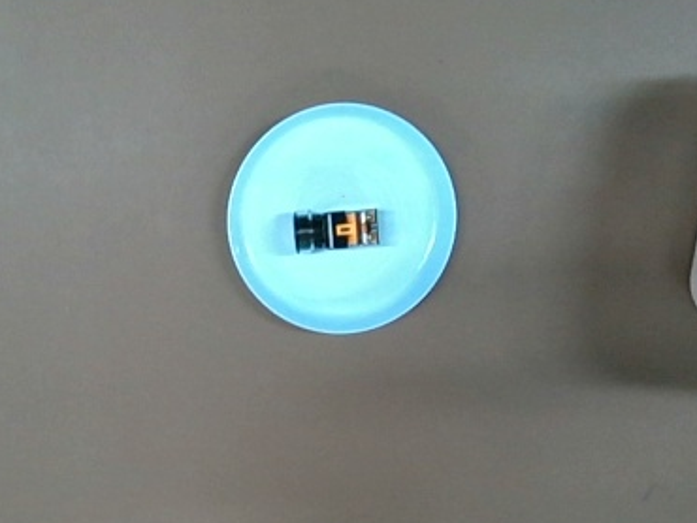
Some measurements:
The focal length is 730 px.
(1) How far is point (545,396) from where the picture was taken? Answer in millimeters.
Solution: 654 mm
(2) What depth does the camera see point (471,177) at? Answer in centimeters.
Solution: 63.0 cm
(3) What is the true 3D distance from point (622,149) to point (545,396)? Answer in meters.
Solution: 0.215 m
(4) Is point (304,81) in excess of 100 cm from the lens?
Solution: No
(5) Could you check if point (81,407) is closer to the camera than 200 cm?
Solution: Yes
